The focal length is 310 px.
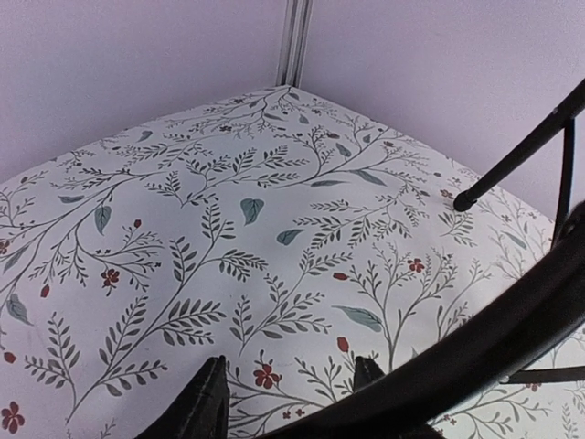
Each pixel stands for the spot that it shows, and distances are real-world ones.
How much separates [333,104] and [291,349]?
38.8 cm

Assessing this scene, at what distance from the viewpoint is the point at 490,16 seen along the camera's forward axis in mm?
293

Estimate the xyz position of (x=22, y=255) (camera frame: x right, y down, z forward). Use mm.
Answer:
(-193, 29, 166)

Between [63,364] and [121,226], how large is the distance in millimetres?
110

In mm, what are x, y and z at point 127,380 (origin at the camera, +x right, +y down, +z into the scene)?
(-82, 84, 128)

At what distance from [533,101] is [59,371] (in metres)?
0.539

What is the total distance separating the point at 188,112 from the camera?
14.44 inches

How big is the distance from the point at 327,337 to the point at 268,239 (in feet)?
0.272

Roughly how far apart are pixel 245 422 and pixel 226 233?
12.9 cm

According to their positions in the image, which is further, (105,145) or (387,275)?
(105,145)

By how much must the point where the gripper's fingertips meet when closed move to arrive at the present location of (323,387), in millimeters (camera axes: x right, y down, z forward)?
(17, 37, 50)

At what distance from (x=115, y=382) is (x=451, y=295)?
0.220 metres

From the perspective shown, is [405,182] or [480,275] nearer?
[480,275]

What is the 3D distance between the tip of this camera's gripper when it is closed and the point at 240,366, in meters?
0.065

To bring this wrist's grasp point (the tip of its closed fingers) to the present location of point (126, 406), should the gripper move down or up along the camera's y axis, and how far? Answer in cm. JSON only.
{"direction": "down", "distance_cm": 4.1}

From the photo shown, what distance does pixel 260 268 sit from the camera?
199 millimetres

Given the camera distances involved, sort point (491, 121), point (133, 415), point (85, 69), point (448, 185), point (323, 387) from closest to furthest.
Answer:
point (133, 415) < point (323, 387) < point (85, 69) < point (448, 185) < point (491, 121)

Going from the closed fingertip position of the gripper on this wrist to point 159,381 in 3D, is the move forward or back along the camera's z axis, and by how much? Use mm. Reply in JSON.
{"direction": "forward", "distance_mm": 38}

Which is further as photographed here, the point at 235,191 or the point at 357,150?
the point at 357,150

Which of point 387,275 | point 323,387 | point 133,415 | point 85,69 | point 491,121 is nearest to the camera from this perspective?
point 133,415

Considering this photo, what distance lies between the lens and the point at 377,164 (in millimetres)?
328

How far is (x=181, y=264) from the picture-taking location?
7.50 inches

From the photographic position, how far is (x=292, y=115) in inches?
15.56

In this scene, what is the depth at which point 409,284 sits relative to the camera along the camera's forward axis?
20.4cm

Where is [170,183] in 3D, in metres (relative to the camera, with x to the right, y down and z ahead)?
(-0.102, -0.027, 0.252)

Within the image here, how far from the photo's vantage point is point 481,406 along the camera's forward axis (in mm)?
136

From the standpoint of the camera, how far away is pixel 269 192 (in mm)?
262
